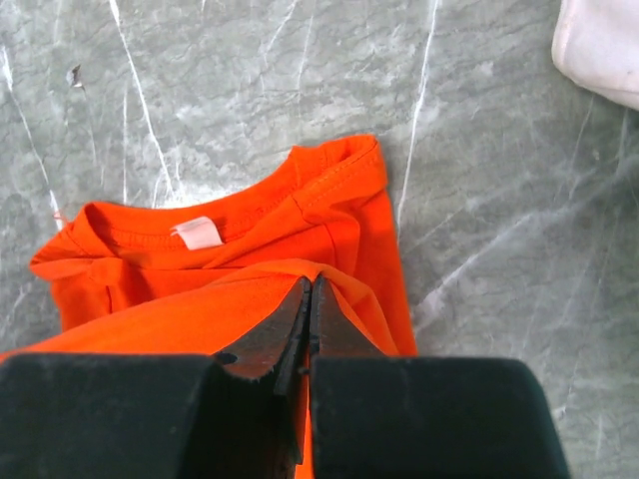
Tell me the distance between the surface at x=97, y=152 and the surface at x=584, y=427. (Unit: mm) A rough figure will do. Number only. Answer: 378
Tell me the distance between the surface at x=55, y=72 and the surface at x=380, y=131. (Unit: mm) A rough figure will do. Number only. Answer: 239
Tell me the distance between the surface at x=362, y=386 and the surface at x=536, y=135. (Unit: mm) A rough figure will do. Number only. Answer: 241
